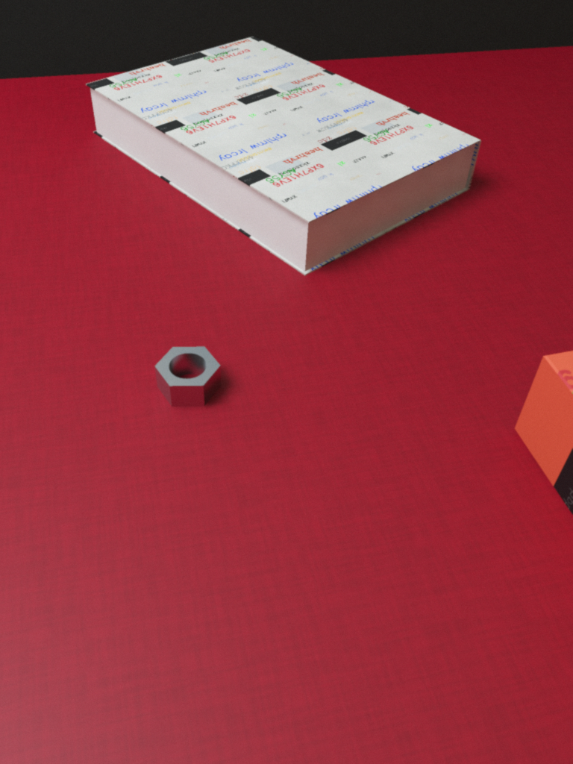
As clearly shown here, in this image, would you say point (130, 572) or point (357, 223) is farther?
point (357, 223)

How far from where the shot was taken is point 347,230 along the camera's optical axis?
40.9 cm

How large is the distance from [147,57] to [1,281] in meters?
0.450

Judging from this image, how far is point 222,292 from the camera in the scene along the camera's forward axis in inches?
15.27

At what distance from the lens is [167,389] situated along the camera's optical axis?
12.68 inches

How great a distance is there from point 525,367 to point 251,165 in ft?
0.632

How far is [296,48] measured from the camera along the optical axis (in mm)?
771

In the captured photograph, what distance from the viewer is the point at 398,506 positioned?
0.959ft

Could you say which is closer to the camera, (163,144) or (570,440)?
(570,440)

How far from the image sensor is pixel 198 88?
489mm

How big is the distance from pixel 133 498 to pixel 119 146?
299mm

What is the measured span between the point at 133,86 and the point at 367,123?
0.528 ft

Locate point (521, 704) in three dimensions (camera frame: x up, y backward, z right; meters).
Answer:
(-0.107, -0.238, 0.078)

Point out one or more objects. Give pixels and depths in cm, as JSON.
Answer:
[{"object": "nut", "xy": [188, 365], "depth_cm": 33.8}]

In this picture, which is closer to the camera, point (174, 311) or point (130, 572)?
point (130, 572)

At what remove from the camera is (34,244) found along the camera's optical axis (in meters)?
0.412

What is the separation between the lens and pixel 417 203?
1.458ft

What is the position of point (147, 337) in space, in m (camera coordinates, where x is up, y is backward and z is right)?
(0.022, -0.359, -0.070)
